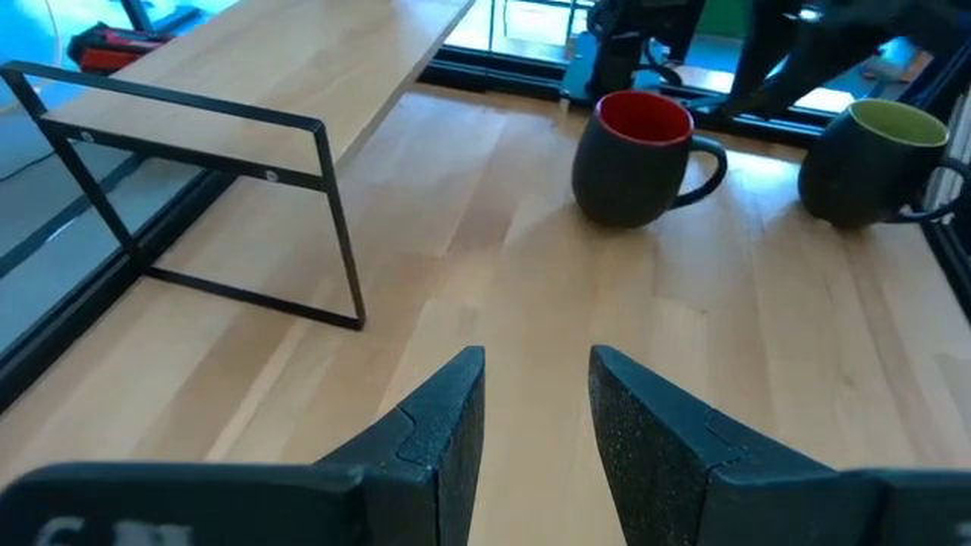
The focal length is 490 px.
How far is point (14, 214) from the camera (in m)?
1.654
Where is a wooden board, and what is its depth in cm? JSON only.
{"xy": [319, 59], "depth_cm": 38.1}
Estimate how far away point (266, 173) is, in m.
0.296
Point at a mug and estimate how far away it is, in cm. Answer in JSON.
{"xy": [639, 158], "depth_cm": 41.6}
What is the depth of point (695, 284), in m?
0.451
